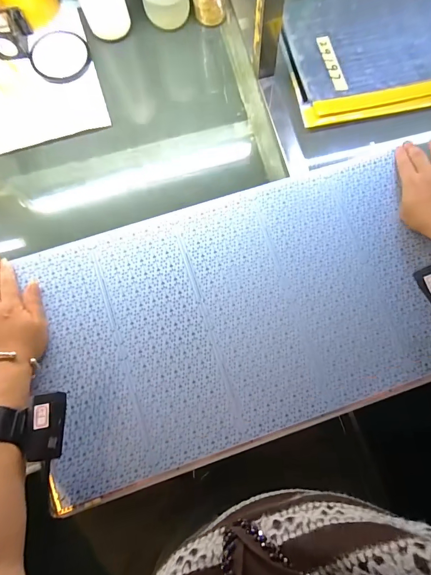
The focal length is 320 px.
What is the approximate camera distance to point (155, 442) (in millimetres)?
411

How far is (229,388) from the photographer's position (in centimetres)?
42.4

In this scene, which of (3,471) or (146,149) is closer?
(3,471)

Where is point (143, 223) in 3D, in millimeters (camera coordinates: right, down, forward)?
(-102, -89, 493)

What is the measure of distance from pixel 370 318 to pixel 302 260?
0.415 ft

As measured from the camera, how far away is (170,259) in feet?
1.566

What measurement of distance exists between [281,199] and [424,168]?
20.6 centimetres

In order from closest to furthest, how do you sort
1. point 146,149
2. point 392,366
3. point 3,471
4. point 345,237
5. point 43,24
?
point 3,471
point 392,366
point 345,237
point 146,149
point 43,24

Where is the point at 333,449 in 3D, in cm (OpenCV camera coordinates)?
(22.0, 30.0, 55.4)

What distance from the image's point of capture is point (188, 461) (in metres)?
0.402

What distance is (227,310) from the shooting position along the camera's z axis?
453mm

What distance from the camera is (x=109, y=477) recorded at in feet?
1.323

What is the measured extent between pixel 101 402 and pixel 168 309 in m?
0.150

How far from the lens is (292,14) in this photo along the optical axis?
58.0cm

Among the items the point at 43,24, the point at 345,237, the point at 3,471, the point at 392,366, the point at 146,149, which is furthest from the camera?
the point at 43,24

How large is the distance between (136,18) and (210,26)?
0.388ft

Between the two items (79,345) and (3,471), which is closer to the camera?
(3,471)

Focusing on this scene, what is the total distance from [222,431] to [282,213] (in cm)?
32.1

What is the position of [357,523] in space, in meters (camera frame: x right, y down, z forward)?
(0.103, 0.171, 0.210)

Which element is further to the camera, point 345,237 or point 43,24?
point 43,24

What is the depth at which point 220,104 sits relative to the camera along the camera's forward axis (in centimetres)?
55.1

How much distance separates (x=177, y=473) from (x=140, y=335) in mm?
186

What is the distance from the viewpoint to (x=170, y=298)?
0.461 metres
